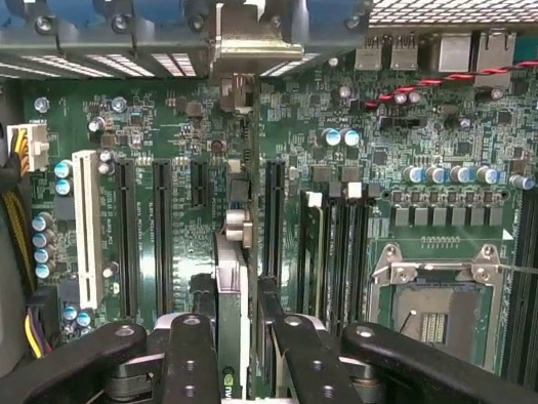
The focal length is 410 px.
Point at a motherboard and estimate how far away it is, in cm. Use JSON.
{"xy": [371, 192], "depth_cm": 20.4}
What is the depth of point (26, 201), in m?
0.220
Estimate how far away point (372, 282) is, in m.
0.228
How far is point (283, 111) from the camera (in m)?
0.217
